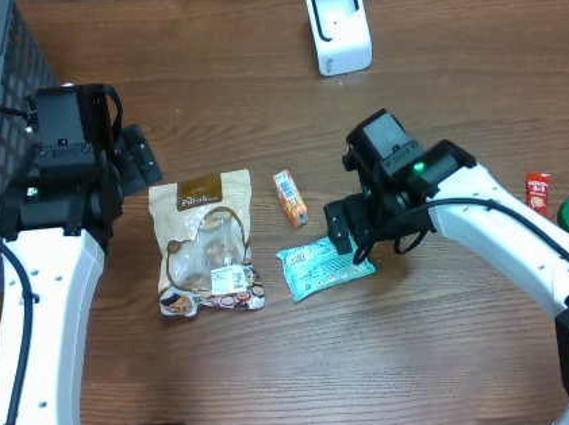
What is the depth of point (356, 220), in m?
0.76
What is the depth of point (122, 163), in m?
0.67
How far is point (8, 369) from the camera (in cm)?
42.0
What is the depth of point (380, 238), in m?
0.76
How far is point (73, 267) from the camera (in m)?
0.46
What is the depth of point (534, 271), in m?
0.49
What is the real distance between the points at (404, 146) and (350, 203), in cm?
13.0
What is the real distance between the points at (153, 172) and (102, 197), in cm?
20.2
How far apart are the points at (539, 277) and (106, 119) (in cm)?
40.7
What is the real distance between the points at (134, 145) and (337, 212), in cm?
25.4
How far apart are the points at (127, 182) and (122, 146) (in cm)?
4.0
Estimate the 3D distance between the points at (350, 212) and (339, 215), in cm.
2.2
